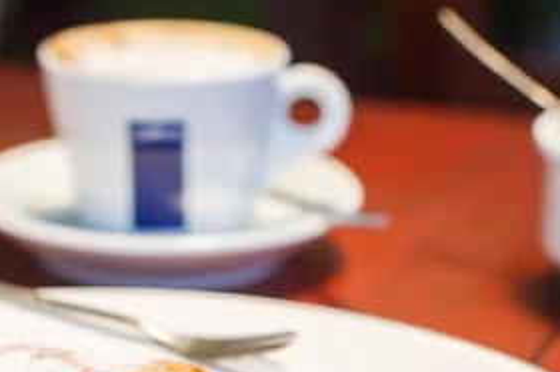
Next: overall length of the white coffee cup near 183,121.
10.8 cm
